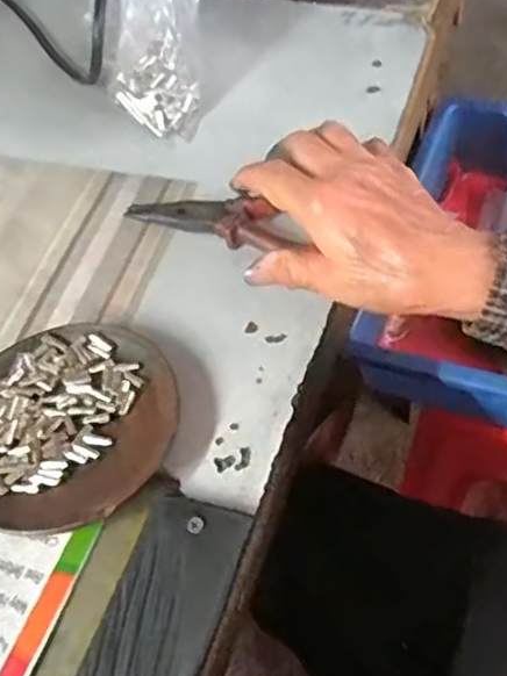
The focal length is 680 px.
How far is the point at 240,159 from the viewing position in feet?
1.554

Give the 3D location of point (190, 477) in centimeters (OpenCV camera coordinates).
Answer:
(-2.9, 7.0, 34.3)

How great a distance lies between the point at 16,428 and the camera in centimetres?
36.4

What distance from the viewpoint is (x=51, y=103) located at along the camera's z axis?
20.97 inches

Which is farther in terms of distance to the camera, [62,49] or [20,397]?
[62,49]

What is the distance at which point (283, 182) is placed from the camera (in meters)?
0.355

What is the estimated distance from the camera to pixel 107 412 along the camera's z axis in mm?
365

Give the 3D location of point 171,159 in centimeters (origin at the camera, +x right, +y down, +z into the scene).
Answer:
(-5.2, -11.9, 48.3)

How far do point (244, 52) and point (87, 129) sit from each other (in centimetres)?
13.2

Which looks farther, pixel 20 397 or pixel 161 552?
pixel 20 397

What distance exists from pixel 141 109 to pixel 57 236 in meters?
0.107

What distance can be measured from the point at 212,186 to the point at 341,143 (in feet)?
0.388

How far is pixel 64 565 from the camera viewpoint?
32.8 centimetres

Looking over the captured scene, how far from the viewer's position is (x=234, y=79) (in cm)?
51.8

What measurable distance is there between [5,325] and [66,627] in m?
0.183

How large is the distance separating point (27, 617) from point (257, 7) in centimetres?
48.0

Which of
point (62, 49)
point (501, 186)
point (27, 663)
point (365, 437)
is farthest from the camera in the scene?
point (365, 437)

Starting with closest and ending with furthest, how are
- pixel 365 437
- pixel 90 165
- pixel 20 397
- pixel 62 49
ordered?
pixel 20 397 → pixel 90 165 → pixel 62 49 → pixel 365 437

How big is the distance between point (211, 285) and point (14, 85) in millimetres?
259

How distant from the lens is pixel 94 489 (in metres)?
0.337

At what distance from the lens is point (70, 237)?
45.8 centimetres

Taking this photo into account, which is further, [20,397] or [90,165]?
[90,165]

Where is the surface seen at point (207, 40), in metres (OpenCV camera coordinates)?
(-0.031, -0.226, 0.546)
